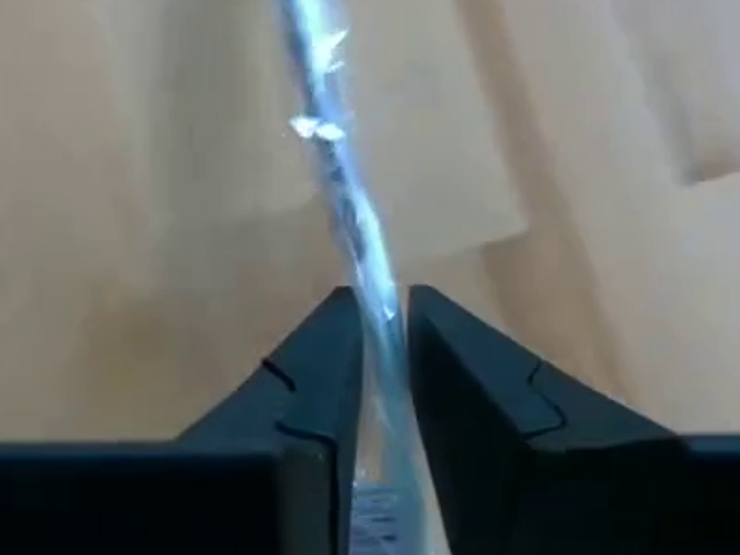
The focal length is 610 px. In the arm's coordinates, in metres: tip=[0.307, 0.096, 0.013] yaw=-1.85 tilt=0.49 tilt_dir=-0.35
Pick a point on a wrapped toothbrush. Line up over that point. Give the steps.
Wrapped toothbrush: pixel (380, 316)
Where the gripper would land: (390, 314)
Offset right in the picture ≈ -0.002 m
Offset up in the picture ≈ -0.001 m
Picture right, in the arm's axes = (cos(yaw), sin(yaw)) = (cos(-1.85), sin(-1.85)) = (-0.276, -0.961)
Picture up, in the arm's axes = (-sin(yaw), cos(yaw)) = (0.961, -0.276)
Move = offset right · picture right + offset up · picture up = -0.002 · (-0.276, -0.961) + (-0.001) · (0.961, -0.276) = (0.000, 0.002) m
New position = tip + move = (0.307, 0.096) + (0.000, 0.002) = (0.307, 0.098) m
Distance to move = √(0.000² + 0.002²) = 0.002 m
Lined up before the move (within 0.02 m)? 0.002 < 0.02, so yes
